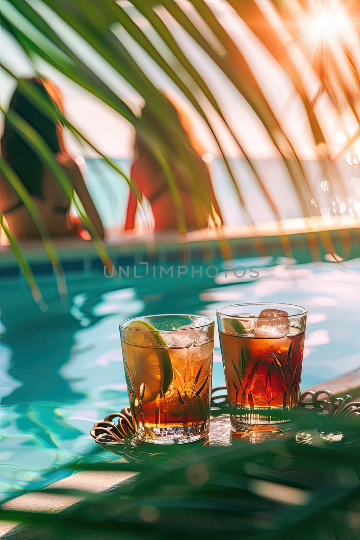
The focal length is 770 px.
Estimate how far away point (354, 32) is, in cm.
38.6
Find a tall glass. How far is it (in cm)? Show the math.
Position in the image: (168, 375)
Endpoints: (165, 315), (172, 443)
Size in pixels = sqrt((172 - 165)**2 + (443 - 315)**2) = 128 px
True size ~ 10.9 cm
Depth = focal length * true size / size in pixels = 770 * 10.9 / 128 = 65.6 cm
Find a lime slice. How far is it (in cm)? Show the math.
Position in the image: (149, 360)
Endpoints: (141, 321), (154, 398)
Size in pixels = sqrt((154 - 141)**2 + (398 - 321)**2) = 78 px
True size ~ 6.7 cm
Depth = focal length * true size / size in pixels = 770 * 6.7 / 78 = 66.1 cm
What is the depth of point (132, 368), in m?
0.657
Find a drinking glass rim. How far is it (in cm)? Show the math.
Position in the image: (166, 315)
Endpoints: (118, 325), (213, 320)
Size in pixels = sqrt((213 - 118)**2 + (325 - 320)**2) = 95 px
True size ~ 8.2 cm
Depth = focal length * true size / size in pixels = 770 * 8.2 / 95 = 66.5 cm
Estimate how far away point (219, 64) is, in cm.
35.1
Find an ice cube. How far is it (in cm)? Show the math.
Position in the image: (188, 337)
Endpoints: (168, 339), (207, 336)
Size in pixels = sqrt((207 - 168)**2 + (339 - 336)**2) = 39 px
True size ~ 3.3 cm
Depth = focal length * true size / size in pixels = 770 * 3.3 / 39 = 65.2 cm
